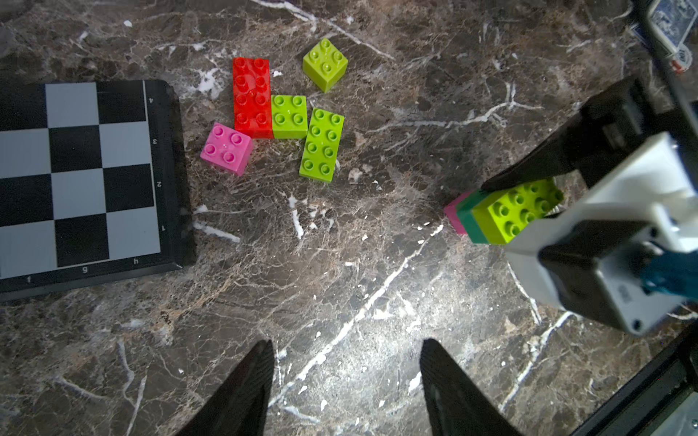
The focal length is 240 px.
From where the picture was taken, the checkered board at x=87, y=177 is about 17.8 cm away.
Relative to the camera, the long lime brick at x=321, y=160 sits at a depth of 23.3 cm.
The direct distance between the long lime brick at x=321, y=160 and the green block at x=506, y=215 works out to 15.9 cm.
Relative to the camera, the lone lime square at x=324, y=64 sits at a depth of 23.1 cm.
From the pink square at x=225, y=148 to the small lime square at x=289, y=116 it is 6.1 cm.
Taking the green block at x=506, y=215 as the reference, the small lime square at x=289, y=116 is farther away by 3.9 cm.
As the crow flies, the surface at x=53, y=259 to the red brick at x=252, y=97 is 18.1 cm.
